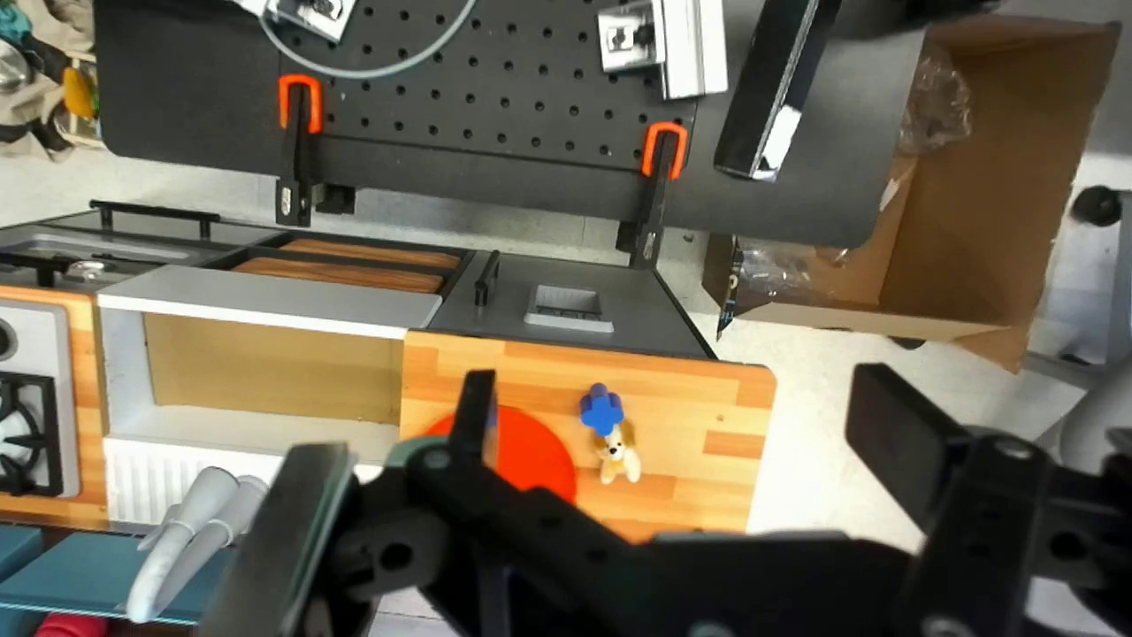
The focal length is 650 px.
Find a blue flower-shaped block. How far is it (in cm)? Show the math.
Location: (603, 414)
Endpoints: (585, 396), (618, 424)
Span in the image = sqrt((618 - 585)^2 + (424 - 396)^2) = 43 px
True span ≈ 4.5 cm
Distance = focal length * true span / span in the image = 650 * 4.5 / 43 = 68.0 cm
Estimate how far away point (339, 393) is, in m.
0.799
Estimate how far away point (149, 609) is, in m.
0.540
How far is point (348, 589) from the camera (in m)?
0.108
